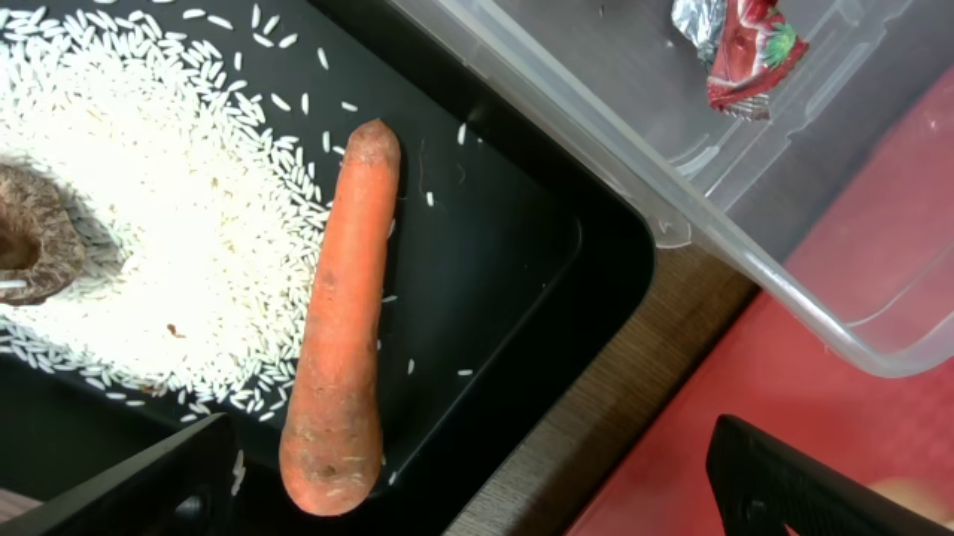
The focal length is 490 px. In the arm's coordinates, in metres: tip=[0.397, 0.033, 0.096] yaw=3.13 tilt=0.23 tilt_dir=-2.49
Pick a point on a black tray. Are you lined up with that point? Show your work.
Black tray: pixel (522, 261)
Going straight down, the gripper lands at: (429, 273)
Gap right in the picture ≈ 0.038 m
Gap up in the picture ≈ 0.003 m
Picture right, in the arm's axes = (cos(yaw), sin(yaw)) = (cos(3.13), sin(3.13)) = (-1.000, 0.012)
Picture up, in the arm's axes = (-sin(yaw), cos(yaw)) = (-0.012, -1.000)
Move = gap right × picture right + gap up × picture up = 0.038 × (-1.000, 0.012) + 0.003 × (-0.012, -1.000) = (-0.038, -0.003) m
Goal = tip + move = (0.397, 0.033) + (-0.038, -0.003) = (0.359, 0.030) m
Length of the move = √((-0.038)² + (-0.003)²) = 0.038 m
Lined up (within 0.02 m)? 0.038 ≥ 0.02, so no
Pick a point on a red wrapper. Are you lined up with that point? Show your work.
Red wrapper: pixel (760, 52)
Going straight down, the gripper lands at: (429, 273)
Gap right in the picture ≈ 0.107 m
Gap up in the picture ≈ 0.081 m
Picture right, in the arm's axes = (cos(yaw), sin(yaw)) = (cos(3.13), sin(3.13)) = (-1.000, 0.012)
Picture up, in the arm's axes = (-sin(yaw), cos(yaw)) = (-0.012, -1.000)
Move = gap right × picture right + gap up × picture up = 0.107 × (-1.000, 0.012) + 0.081 × (-0.012, -1.000) = (-0.108, -0.080) m
Goal = tip + move = (0.397, 0.033) + (-0.108, -0.080) = (0.289, -0.047) m
Length of the move = √((-0.108)² + (-0.080)²) = 0.134 m
Lined up (within 0.02 m)? 0.134 ≥ 0.02, so no
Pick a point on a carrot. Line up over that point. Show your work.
Carrot: pixel (330, 453)
Going straight down, the gripper lands at: (429, 273)
Gap right in the picture ≈ -0.039 m
Gap up in the picture ≈ -0.053 m
Picture right, in the arm's axes = (cos(yaw), sin(yaw)) = (cos(3.13), sin(3.13)) = (-1.000, 0.012)
Picture up, in the arm's axes = (-sin(yaw), cos(yaw)) = (-0.012, -1.000)
Move = gap right × picture right + gap up × picture up = -0.039 × (-1.000, 0.012) + (-0.053) × (-0.012, -1.000) = (0.040, 0.053) m
Goal = tip + move = (0.397, 0.033) + (0.040, 0.053) = (0.437, 0.086) m
Length of the move = √(0.040² + 0.053²) = 0.066 m
Lined up to begin with (within 0.02 m)? 0.066 ≥ 0.02, so no
